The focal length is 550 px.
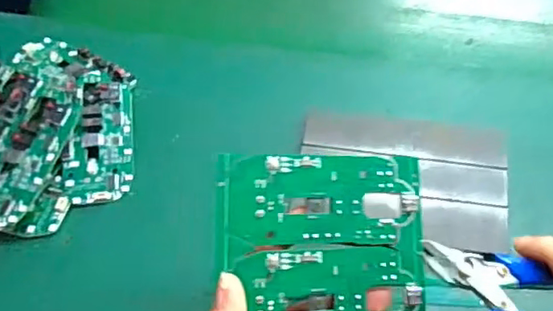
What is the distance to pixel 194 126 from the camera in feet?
1.391

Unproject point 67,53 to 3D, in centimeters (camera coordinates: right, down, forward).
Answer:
(-15.9, -8.1, 46.5)

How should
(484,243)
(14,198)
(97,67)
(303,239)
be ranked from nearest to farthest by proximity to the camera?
(303,239)
(484,243)
(14,198)
(97,67)

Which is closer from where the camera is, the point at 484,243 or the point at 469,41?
the point at 484,243

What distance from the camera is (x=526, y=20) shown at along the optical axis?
0.465 m

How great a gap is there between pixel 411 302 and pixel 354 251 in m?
0.041

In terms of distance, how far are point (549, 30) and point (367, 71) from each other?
168 mm

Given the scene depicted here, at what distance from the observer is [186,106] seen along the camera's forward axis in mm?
433

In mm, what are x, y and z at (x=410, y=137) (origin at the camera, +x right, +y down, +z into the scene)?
(100, -14, 398)

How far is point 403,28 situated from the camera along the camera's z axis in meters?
0.472

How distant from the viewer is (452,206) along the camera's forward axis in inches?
14.55

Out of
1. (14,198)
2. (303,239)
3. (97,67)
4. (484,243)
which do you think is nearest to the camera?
(303,239)

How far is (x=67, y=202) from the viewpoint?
1.315 feet

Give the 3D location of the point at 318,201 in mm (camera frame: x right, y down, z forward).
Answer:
(23, 23, 288)

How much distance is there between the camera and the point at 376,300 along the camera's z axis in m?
0.294

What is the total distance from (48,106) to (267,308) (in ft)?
0.746

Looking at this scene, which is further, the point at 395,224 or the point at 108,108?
the point at 108,108

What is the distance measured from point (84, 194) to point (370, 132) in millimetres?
202

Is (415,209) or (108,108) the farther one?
(108,108)

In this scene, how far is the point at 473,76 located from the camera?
43.4 cm

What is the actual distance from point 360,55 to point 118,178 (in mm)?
210

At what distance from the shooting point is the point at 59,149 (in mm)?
401

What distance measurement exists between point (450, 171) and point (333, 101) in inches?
4.30
